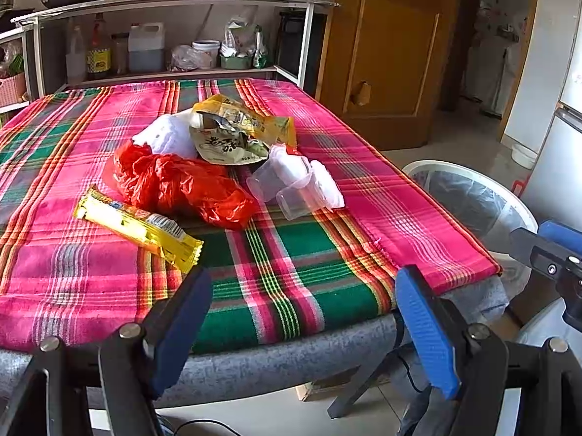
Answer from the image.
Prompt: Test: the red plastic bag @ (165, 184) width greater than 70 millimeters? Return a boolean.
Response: false

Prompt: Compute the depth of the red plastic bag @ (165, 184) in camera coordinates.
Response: about 20.6 centimeters

